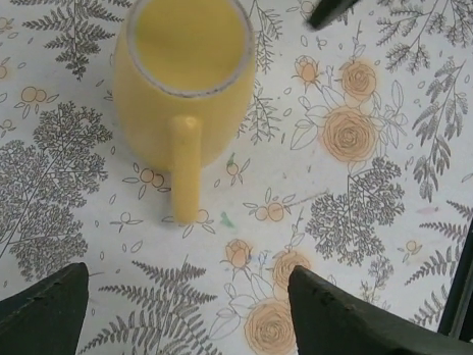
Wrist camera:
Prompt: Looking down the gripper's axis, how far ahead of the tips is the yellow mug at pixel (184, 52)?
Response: Roughly 8.6 centimeters

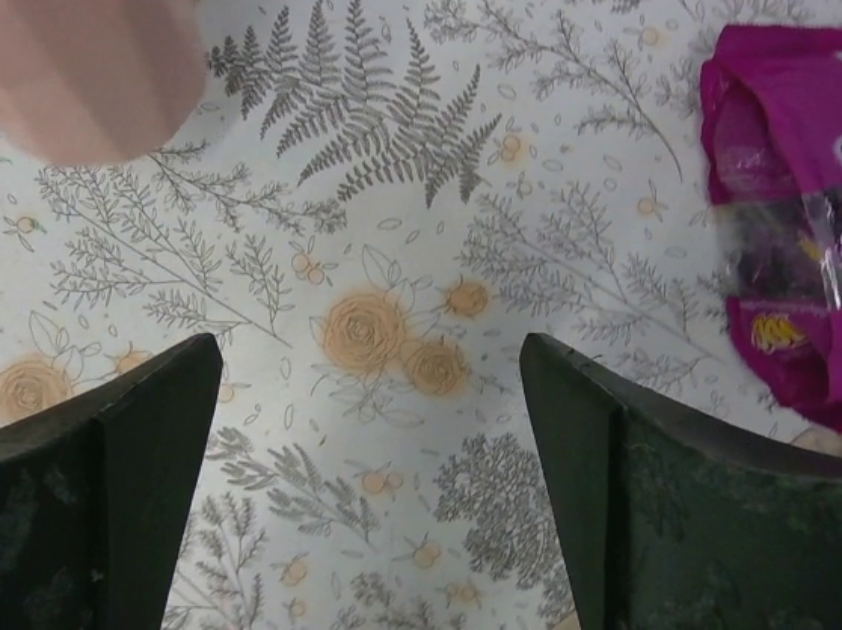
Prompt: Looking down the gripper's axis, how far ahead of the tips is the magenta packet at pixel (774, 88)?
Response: Roughly 14.7 centimeters

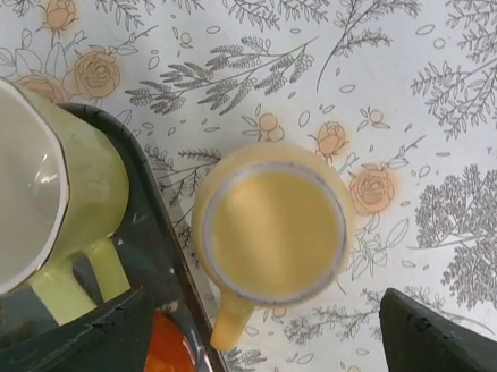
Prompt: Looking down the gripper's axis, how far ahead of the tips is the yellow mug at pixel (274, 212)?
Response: Roughly 3.4 centimeters

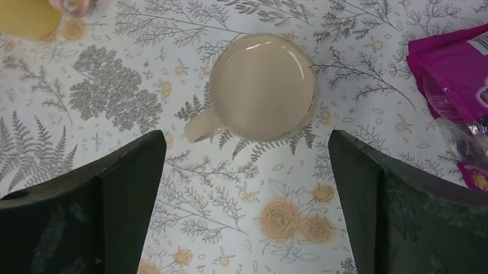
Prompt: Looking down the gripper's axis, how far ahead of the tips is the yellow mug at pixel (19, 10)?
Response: Roughly 21.3 centimeters

